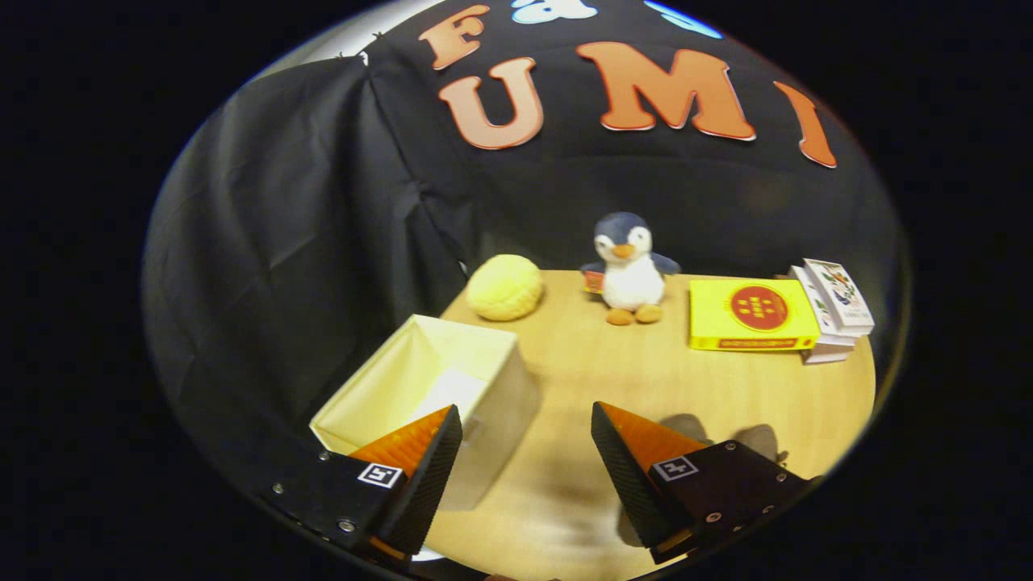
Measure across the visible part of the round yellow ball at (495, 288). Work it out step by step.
Physical size ≈ 16.0 cm
Edge pixels: (466, 288), (544, 288)
Size in pixels = 544 - 466 = 78 px
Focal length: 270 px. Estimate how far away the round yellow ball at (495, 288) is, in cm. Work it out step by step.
Distance = focal length × physical size / size in pixels = 270 × 16.0 / 78 = 55.4 cm
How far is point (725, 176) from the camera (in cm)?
39.0
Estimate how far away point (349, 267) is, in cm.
72.1
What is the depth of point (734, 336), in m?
0.323
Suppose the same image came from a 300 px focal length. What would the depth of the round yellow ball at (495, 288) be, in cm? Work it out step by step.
Distance = focal length × physical size / size in pixels = 300 × 16.0 / 78 = 61.5 cm
